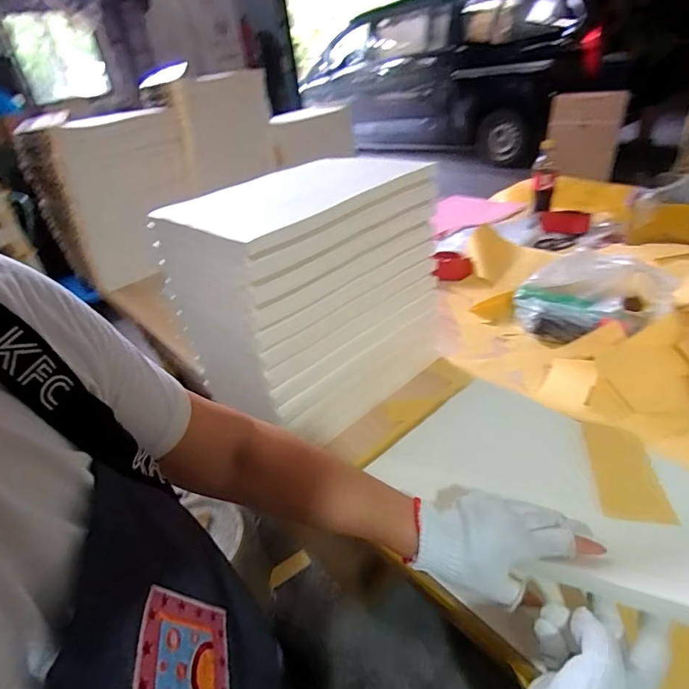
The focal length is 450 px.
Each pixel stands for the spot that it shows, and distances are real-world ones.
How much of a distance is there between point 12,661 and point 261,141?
1.96 meters

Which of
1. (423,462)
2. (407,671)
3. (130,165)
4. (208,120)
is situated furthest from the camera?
(208,120)

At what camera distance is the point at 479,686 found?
1.09m

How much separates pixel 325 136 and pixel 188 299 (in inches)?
55.89

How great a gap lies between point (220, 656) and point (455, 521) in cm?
23.2

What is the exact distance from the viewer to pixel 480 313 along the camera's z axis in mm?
1020

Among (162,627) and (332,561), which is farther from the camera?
(332,561)

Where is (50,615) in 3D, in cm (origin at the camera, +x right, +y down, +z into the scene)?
(-13.8, 12.8, 21.2)

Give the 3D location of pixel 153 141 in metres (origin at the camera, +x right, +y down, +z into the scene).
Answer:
(-0.620, -0.661, 1.476)

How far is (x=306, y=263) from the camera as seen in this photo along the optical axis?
2.002 ft

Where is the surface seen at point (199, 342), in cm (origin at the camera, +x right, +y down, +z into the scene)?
(-24.8, -0.4, 77.8)

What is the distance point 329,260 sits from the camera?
0.64 meters

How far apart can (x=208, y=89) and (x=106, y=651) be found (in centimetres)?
195.0

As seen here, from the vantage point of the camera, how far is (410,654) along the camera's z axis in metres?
1.19

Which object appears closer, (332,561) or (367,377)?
(367,377)

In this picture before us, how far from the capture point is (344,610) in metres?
1.31

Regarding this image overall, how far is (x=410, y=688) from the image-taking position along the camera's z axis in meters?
1.13

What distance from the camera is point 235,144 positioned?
6.082 feet

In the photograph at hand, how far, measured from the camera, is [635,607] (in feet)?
1.16

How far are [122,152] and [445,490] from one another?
1.36m

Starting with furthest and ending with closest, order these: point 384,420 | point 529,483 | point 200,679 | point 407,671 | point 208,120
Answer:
point 208,120
point 407,671
point 384,420
point 529,483
point 200,679

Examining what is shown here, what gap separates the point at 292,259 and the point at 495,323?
0.56 m
